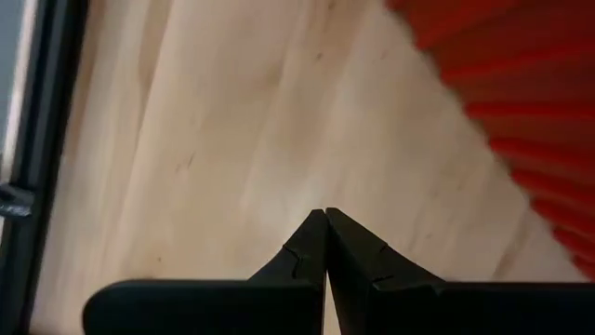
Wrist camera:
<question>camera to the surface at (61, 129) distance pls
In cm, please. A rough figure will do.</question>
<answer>22</answer>
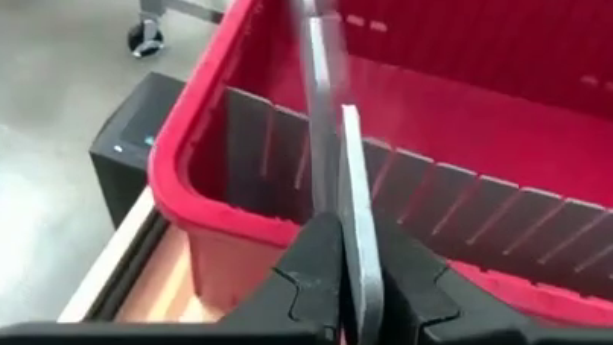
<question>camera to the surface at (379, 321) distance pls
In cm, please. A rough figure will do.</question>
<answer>8</answer>
